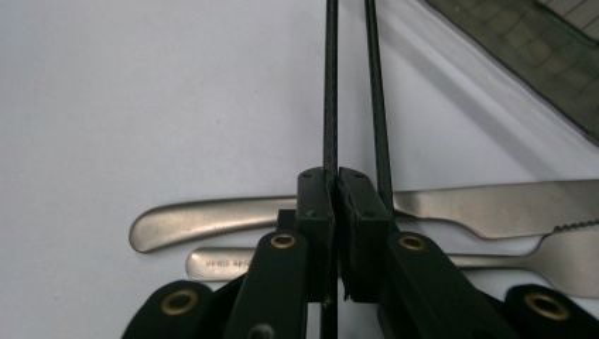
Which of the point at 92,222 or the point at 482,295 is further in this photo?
the point at 92,222

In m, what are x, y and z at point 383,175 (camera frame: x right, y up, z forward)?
(0.031, -0.002, 0.113)

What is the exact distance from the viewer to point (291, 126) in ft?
0.455

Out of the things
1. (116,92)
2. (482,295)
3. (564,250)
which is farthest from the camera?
(116,92)

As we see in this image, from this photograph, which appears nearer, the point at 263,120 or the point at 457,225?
the point at 457,225

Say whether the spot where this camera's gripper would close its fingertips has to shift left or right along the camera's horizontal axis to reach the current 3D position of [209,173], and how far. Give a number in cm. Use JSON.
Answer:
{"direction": "left", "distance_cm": 4.8}

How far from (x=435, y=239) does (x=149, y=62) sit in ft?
0.525

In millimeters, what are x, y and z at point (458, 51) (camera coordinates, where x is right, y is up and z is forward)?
(76, 57, 146)

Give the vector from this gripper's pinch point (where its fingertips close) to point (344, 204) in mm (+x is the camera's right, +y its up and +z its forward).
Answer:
(4, -3, -27)

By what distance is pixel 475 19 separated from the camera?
137mm

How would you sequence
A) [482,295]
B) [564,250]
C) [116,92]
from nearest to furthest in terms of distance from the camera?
1. [482,295]
2. [564,250]
3. [116,92]

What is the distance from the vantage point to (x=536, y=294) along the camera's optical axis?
2.18 inches

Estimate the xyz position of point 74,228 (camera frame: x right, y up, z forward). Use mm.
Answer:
(-96, -25, 131)

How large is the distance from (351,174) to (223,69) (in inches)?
3.70

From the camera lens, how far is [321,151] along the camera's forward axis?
132mm

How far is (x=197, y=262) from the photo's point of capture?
0.394 feet

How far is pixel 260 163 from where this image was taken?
5.27 inches

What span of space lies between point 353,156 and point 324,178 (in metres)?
0.032

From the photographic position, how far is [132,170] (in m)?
0.138

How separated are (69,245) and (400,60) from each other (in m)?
0.169

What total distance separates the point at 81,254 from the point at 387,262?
0.411 ft

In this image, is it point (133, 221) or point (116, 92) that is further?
point (116, 92)

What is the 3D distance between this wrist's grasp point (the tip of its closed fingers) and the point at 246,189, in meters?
0.036

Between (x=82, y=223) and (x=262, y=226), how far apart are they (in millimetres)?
79

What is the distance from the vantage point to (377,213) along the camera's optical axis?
0.074 meters

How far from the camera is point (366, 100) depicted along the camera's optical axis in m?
0.140

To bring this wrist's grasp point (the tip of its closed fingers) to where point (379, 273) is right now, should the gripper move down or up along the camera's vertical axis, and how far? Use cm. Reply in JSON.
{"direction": "down", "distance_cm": 1.8}
